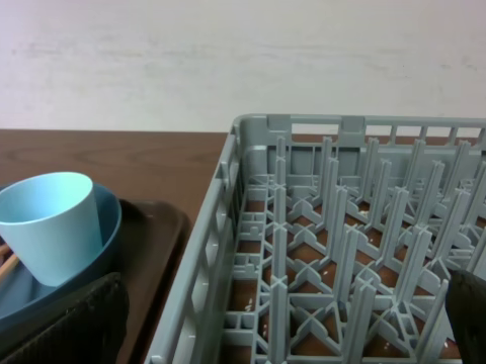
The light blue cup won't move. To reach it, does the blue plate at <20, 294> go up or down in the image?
up
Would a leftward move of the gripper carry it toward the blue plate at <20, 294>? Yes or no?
yes
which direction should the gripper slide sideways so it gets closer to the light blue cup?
left
